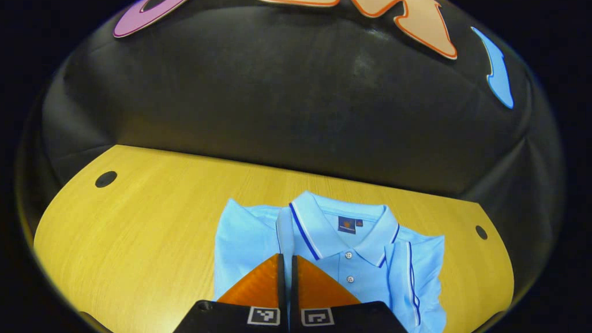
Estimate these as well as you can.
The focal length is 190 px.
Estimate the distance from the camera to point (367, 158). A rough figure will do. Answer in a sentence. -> Seen from the camera, point (367, 158) lies at a depth of 29 centimetres.
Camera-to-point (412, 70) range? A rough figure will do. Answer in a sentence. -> The depth at point (412, 70) is 19 centimetres.
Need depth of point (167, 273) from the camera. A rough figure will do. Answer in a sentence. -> From the lens, point (167, 273) is about 12 centimetres away.
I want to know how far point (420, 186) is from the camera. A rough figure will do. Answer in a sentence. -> The depth at point (420, 186) is 32 centimetres.
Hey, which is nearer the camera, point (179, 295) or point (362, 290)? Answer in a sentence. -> Weighing point (179, 295) against point (362, 290) for camera distance, the nearer is point (179, 295).
